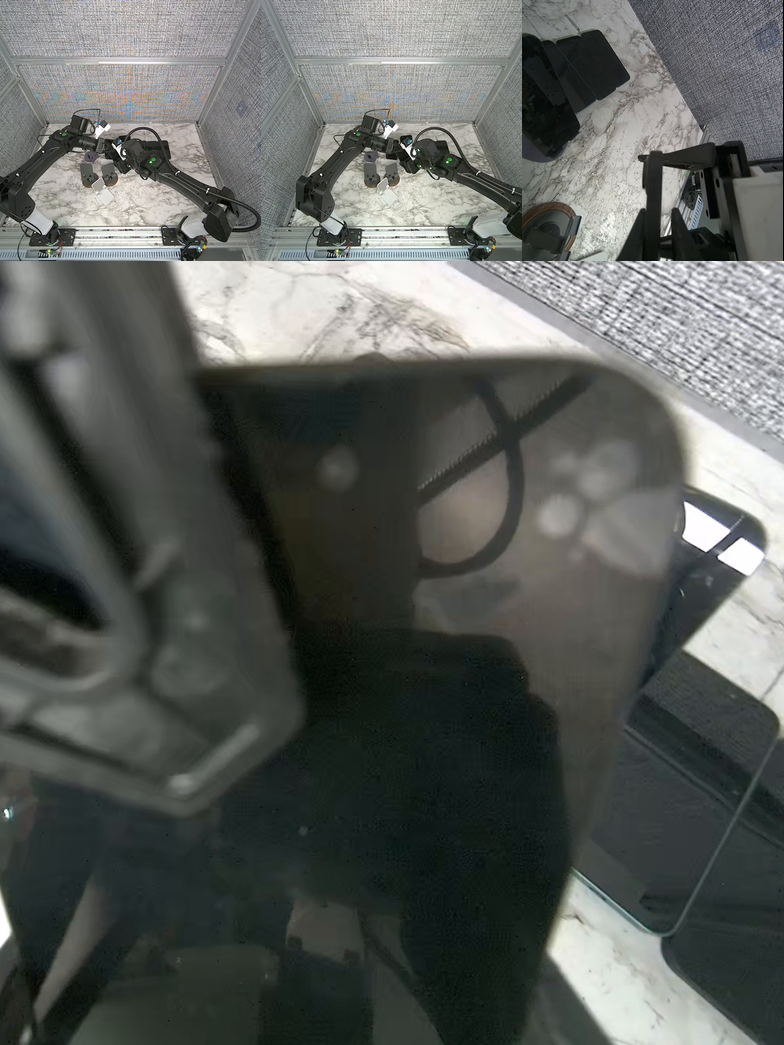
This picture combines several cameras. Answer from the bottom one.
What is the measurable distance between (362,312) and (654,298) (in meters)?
0.222

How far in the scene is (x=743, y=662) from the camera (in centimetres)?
40.4

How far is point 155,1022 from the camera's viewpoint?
0.206ft

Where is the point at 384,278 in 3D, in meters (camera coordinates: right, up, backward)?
(-0.010, 0.298, -0.460)

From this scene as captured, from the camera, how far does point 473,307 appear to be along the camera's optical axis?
46.6 cm

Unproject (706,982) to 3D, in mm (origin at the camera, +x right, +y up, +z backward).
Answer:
(147, -153, -322)

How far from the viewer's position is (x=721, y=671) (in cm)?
39.9

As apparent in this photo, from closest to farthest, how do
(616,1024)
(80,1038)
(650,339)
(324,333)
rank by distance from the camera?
(80,1038) < (616,1024) < (324,333) < (650,339)

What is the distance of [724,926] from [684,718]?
10.2 centimetres

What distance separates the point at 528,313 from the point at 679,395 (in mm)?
129

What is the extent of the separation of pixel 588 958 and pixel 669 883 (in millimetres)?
57

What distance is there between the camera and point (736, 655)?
40.5 cm

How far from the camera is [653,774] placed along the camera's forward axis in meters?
0.353

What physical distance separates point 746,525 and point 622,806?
17.4 cm

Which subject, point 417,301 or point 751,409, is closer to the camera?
point 417,301

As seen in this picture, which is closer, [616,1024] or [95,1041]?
[95,1041]

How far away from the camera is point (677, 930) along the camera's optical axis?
32.7 cm

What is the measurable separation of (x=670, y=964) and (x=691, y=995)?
0.050 ft

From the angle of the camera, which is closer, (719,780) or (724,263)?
(719,780)

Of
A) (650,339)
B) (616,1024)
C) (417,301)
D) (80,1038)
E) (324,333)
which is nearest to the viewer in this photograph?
(80,1038)

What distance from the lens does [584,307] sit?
1.651 feet

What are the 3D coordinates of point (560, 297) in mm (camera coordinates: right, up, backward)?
(134, 285, -507)

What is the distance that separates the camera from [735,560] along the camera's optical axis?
21.9cm
